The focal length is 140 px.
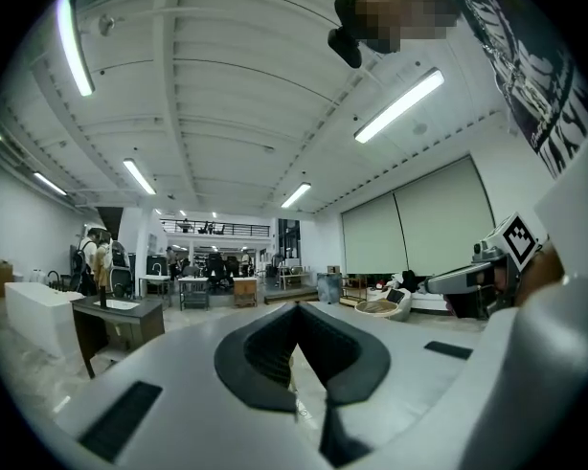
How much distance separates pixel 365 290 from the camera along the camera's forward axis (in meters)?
3.160

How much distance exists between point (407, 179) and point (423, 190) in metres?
0.404

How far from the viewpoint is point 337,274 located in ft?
12.602

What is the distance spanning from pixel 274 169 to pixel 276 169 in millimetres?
37

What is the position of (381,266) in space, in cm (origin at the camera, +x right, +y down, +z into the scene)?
(211.2, 77.0, 313.2)

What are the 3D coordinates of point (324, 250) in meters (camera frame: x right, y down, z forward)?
(1.010, 0.516, 4.761)

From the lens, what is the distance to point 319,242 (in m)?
4.995

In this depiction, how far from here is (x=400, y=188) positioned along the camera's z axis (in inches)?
105.57

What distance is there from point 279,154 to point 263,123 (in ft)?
2.099

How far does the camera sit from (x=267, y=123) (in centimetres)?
158.7

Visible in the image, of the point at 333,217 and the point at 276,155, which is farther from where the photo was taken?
the point at 333,217

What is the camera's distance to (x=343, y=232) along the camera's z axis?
4.245 m

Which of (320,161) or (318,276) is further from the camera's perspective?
(318,276)

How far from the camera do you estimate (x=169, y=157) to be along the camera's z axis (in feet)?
6.072

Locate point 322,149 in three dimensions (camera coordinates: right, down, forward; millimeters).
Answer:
(456, -1383, 2109)

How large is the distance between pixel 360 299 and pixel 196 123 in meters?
4.506

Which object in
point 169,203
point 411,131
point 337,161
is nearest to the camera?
point 411,131

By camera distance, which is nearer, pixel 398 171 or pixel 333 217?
pixel 398 171

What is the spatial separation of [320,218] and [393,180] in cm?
269.8

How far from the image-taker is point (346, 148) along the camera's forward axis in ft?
6.785

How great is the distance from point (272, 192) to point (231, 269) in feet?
8.865

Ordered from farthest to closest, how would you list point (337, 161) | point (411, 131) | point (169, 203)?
point (169, 203)
point (337, 161)
point (411, 131)

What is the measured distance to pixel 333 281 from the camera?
374.9cm
